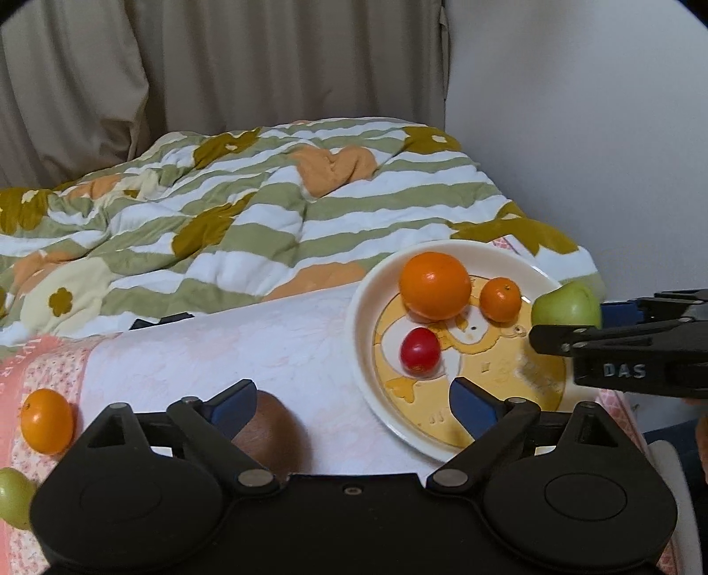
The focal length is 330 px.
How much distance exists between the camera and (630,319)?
0.536 feet

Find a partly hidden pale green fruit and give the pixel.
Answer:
(13, 497)

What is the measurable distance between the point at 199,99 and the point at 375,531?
4.500 feet

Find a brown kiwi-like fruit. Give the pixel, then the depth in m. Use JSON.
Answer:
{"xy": [275, 432], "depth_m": 0.181}

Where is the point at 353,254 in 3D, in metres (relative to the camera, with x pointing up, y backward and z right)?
(0.095, -0.569, 0.000)

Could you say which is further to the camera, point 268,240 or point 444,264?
point 268,240

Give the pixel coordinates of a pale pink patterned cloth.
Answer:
[62,370]

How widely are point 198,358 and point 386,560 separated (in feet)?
0.816

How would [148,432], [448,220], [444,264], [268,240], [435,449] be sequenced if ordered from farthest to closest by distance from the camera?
1. [448,220]
2. [268,240]
3. [444,264]
4. [435,449]
5. [148,432]

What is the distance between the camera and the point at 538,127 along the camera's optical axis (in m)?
0.684

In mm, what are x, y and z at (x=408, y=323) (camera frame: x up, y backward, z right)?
(-11, -265, 44)

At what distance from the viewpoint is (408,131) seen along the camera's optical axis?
92.8 cm

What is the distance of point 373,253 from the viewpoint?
0.544 m

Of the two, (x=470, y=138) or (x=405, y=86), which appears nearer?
(x=470, y=138)

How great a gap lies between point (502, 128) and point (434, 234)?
1.957 ft

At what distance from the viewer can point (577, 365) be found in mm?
137

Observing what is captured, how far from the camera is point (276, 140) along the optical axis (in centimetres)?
89.5

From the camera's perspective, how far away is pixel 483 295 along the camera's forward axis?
25.8cm

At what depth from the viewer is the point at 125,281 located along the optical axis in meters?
0.562

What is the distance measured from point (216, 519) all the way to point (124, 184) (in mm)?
1064
